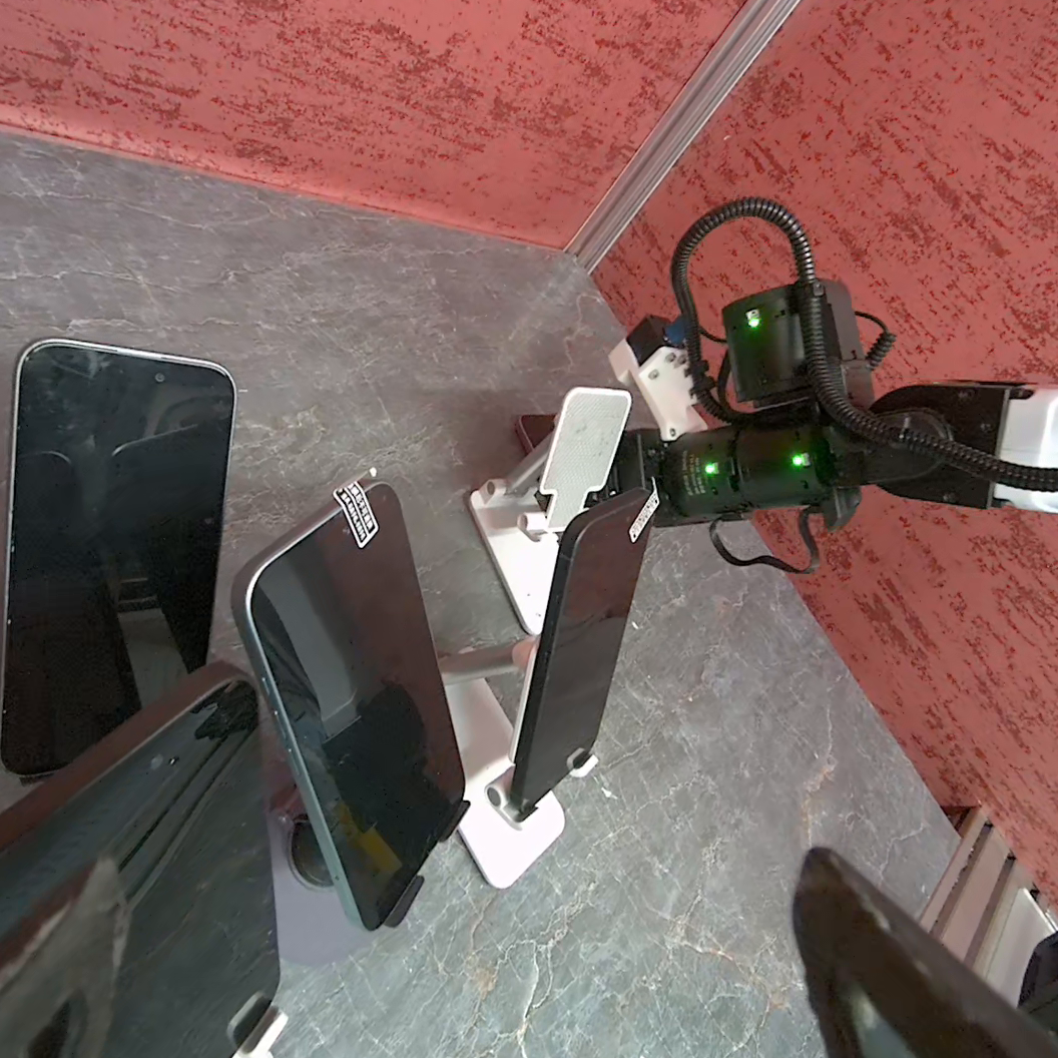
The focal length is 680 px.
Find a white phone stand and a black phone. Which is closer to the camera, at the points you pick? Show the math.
White phone stand: pixel (490, 850), depth ≈ 35.6 cm
Black phone: pixel (603, 541), depth ≈ 28.8 cm
Depths: 28.8 < 35.6
Answer: black phone
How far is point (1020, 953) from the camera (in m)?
0.57
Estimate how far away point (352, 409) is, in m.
0.49
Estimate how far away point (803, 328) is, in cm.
39.5
